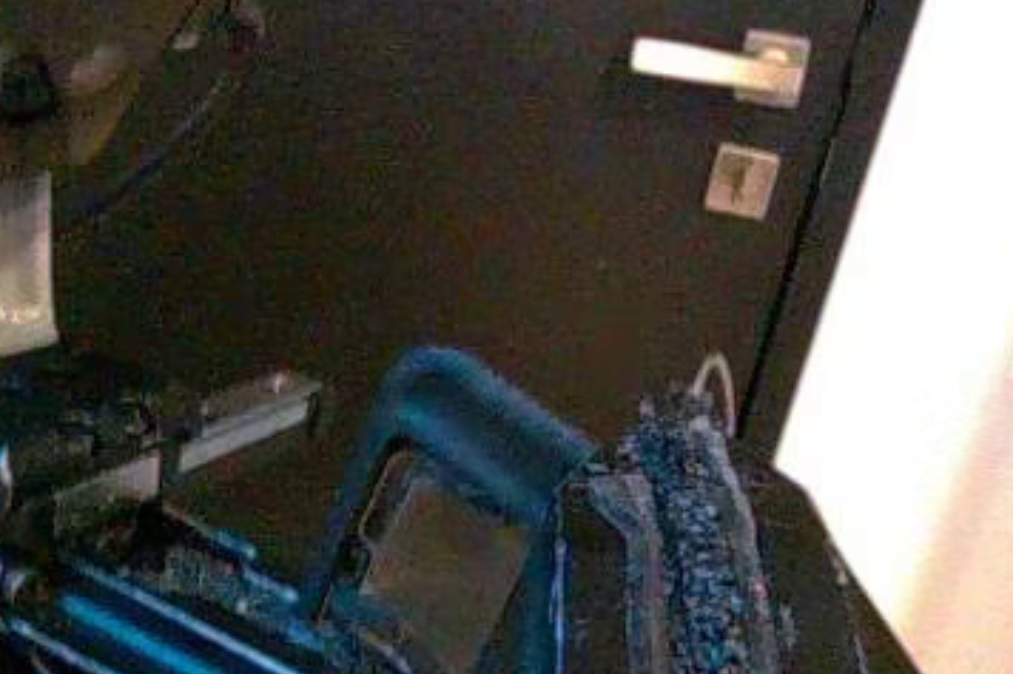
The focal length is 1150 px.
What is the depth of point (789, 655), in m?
0.076
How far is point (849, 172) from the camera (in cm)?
88.1
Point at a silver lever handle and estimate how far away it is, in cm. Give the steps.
Position in the image: (766, 75)
Edges: (636, 42), (804, 75)
Apparent size = √((804 - 636)² + (75 - 42)²) = 171 px
Physical size ≈ 12.7 cm
Depth = focal length · physical size / apparent size = 1150 · 12.7 / 171 = 85.4 cm
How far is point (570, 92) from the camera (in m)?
0.855
